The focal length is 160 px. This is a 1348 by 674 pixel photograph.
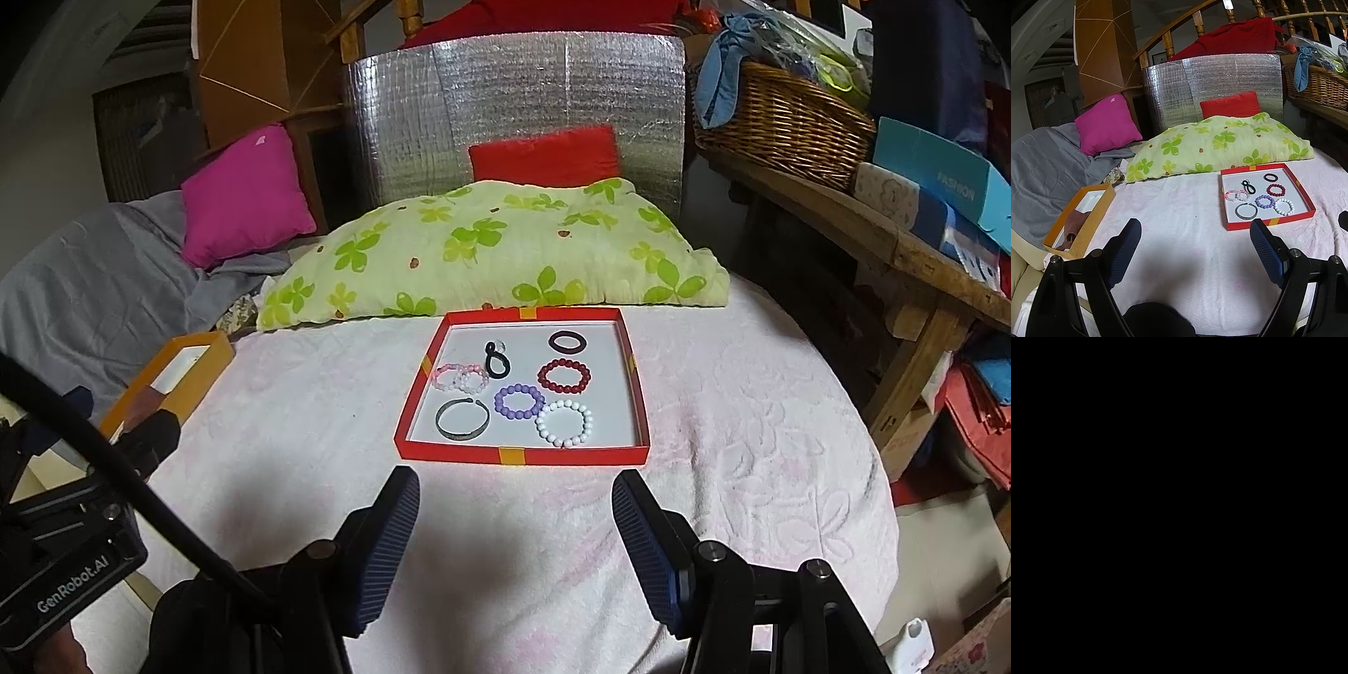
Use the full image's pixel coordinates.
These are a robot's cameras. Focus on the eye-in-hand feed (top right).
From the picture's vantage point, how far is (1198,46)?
2.894 ft

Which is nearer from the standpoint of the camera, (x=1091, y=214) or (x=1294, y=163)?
(x=1091, y=214)

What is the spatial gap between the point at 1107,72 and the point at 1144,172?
79.5cm

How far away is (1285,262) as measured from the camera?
0.057m

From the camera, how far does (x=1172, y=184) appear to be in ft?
2.072

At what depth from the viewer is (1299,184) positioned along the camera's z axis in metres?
0.412

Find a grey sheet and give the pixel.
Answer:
(1036, 166)

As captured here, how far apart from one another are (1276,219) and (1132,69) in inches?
49.82

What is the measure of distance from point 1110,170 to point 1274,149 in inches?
30.35

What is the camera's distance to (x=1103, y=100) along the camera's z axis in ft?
2.911

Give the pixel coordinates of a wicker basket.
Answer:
(1318, 86)

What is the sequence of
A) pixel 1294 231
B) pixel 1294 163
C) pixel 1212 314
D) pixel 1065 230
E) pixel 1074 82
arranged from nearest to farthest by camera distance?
pixel 1212 314 → pixel 1294 231 → pixel 1065 230 → pixel 1294 163 → pixel 1074 82

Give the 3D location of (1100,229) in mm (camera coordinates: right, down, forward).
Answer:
(-287, 210, 490)

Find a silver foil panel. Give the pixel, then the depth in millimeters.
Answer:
(1212,83), 1002 millimeters

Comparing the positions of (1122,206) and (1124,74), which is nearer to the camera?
(1122,206)

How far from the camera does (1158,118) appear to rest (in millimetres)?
1214

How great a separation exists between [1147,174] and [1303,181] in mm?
640

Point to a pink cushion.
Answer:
(1106, 124)

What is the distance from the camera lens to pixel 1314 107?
589 millimetres

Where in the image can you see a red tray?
[1268,222]

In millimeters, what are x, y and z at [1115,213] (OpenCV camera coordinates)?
(-245, 166, 550)

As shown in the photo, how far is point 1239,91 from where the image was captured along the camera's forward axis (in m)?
0.992

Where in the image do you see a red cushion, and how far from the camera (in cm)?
(1231, 105), 99.5 cm
